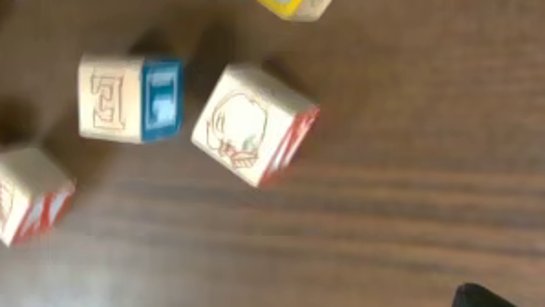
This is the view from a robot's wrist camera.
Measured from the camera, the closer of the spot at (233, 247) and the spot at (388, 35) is the spot at (388, 35).
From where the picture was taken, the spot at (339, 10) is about 0.22 metres away.
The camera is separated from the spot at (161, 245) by 0.27 metres.
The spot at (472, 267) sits 0.22 metres from the camera.
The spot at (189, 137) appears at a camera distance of 0.25 metres.
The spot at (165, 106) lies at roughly 0.24 metres from the camera.
